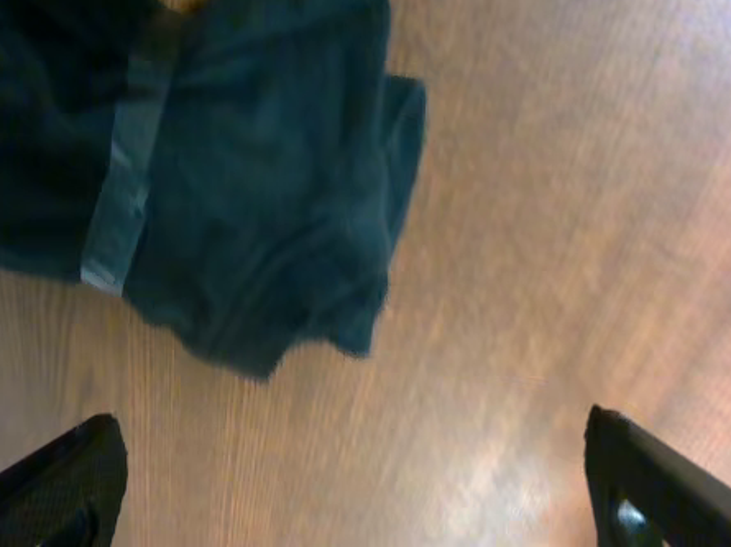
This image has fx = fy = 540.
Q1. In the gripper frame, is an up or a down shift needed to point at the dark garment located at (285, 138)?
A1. Up.

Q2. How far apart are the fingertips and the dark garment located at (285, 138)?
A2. Roughly 0.097 m.

